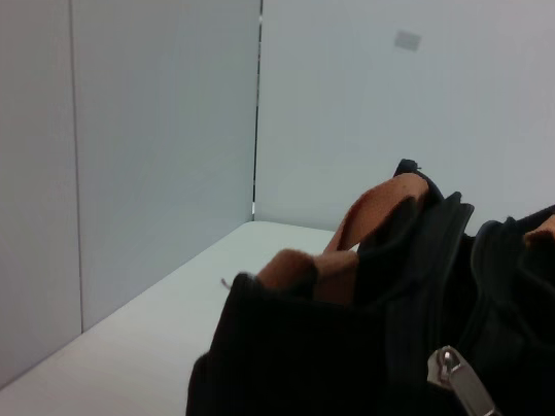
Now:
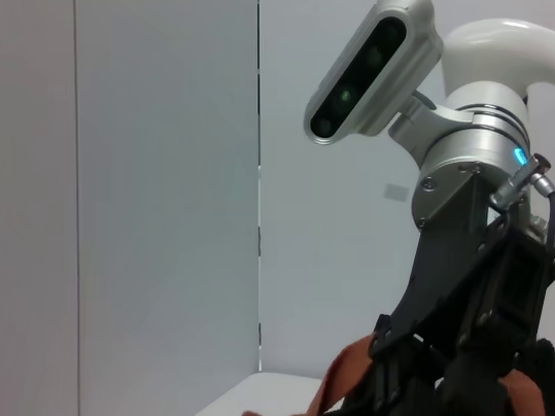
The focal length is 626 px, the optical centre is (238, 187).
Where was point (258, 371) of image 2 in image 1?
[253, 220]
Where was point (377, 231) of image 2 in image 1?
[384, 80]
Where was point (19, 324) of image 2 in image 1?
[15, 157]
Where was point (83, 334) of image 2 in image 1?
[82, 171]
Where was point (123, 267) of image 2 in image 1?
[121, 104]
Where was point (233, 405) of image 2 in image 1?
[228, 248]
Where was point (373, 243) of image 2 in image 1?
[379, 93]
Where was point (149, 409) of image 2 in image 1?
[148, 249]
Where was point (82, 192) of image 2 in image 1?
[77, 17]
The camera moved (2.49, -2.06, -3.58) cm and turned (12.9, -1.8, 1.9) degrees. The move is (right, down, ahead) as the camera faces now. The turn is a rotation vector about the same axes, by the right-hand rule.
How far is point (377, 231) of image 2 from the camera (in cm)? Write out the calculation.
In image 1: (384, 80)
Lens distortion: small
With the camera's turn undone = (384, 80) rotated by (-12.9, 1.8, -1.9) degrees = (402, 217)
Parallax in x = 402 − 377 = 25 px
Pixels from centre = 402 − 238 = 164 px
Depth = (focal length × move right − pixels from centre × move ahead) / parallax = (626 × 2.49 − 164 × (-3.58)) / 25 = (1558.74 − (-587.12)) / 25 = 2145.86 / 25 = 85.8 cm
